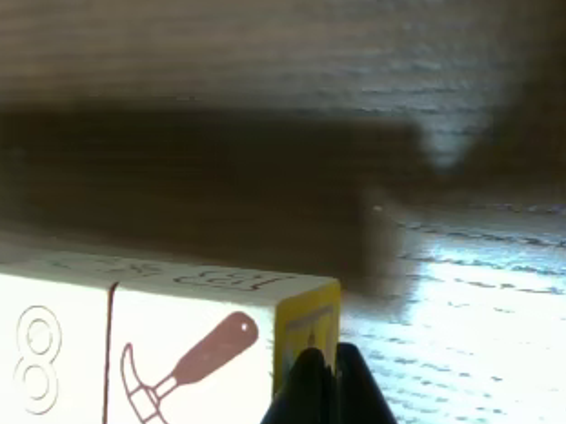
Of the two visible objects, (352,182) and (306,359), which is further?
(352,182)

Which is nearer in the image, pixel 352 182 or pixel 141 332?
pixel 141 332

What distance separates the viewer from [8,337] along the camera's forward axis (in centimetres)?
10.8

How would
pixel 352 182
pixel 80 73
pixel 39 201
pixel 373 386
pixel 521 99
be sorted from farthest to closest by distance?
1. pixel 39 201
2. pixel 80 73
3. pixel 352 182
4. pixel 521 99
5. pixel 373 386

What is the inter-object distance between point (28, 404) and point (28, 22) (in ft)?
0.304

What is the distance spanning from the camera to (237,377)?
8.8 cm

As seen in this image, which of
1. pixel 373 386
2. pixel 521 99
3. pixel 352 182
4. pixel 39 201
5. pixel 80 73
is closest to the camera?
pixel 373 386

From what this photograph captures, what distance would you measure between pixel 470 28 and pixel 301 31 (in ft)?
0.107

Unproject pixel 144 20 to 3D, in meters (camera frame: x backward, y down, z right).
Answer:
(-0.131, -0.043, -0.031)

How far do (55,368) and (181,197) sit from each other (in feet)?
0.170

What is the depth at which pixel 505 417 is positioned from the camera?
4.77 inches

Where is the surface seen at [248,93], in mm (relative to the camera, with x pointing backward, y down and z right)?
(-124, -25, -7)

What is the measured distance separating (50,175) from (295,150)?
76mm

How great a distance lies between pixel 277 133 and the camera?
4.89 inches

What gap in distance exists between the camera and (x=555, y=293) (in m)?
0.107

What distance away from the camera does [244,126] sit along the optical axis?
127mm

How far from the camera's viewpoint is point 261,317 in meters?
0.086

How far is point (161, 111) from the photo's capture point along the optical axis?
137mm

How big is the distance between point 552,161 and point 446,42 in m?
0.028

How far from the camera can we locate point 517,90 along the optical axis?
0.324ft

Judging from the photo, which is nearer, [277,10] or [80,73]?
[277,10]

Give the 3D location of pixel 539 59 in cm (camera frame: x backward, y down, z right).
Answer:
(-9.5, -2.6, 4.3)
